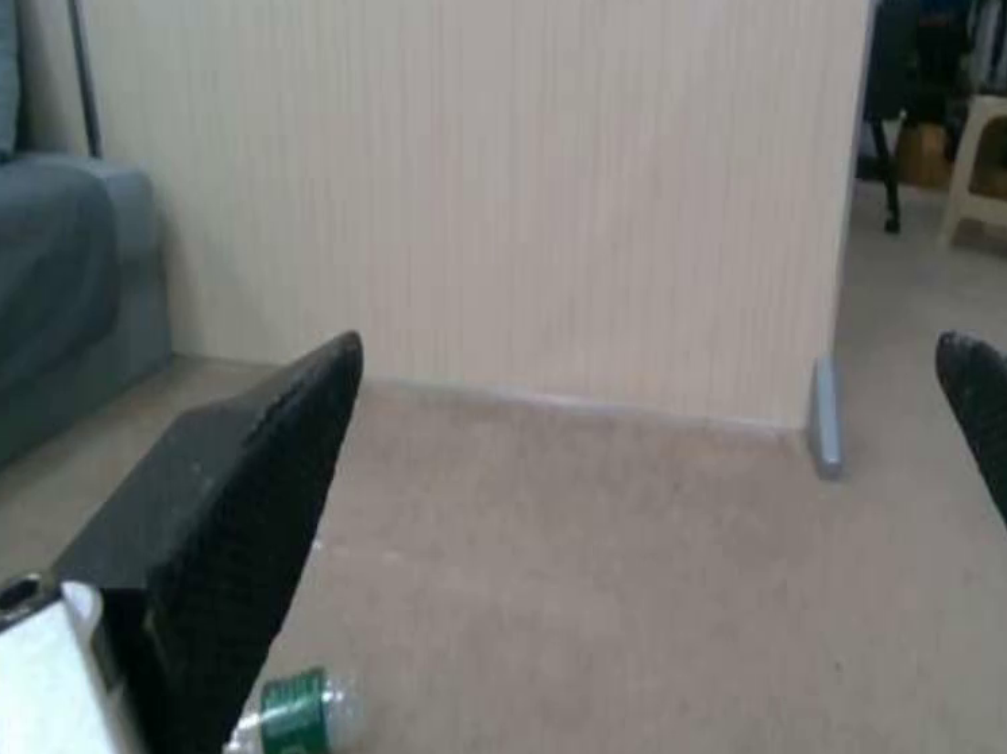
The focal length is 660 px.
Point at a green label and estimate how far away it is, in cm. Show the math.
Position in the image: (293, 715)
Opposite edges: (261, 723), (325, 719)
Span in the image = √((325 - 261)² + (723 - 719)²) = 64 px
Actual span ≈ 5.6 cm
Depth = focal length × actual span / span in the image = 660 × 5.6 / 64 = 57.7 cm
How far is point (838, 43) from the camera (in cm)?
103.9
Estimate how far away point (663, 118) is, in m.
1.11
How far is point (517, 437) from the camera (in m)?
1.16
